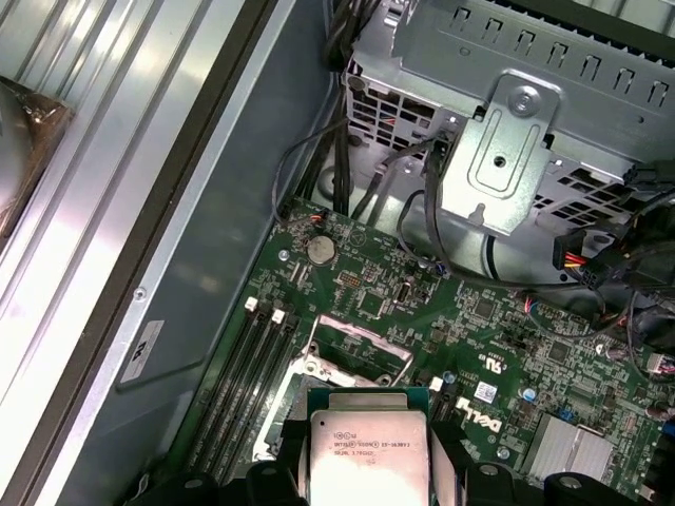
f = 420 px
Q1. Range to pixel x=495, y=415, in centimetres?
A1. 28.6

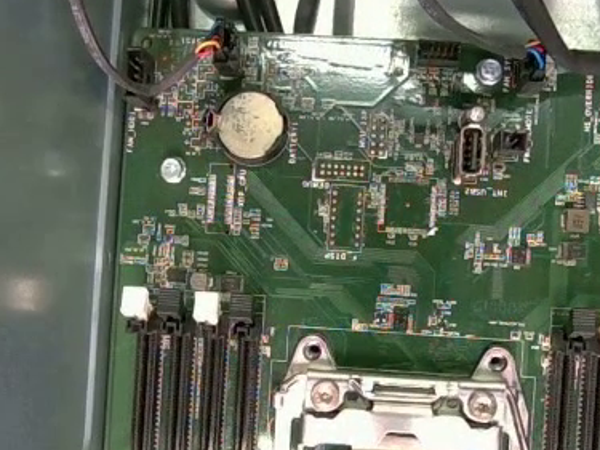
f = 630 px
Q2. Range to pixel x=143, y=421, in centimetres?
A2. 19.2

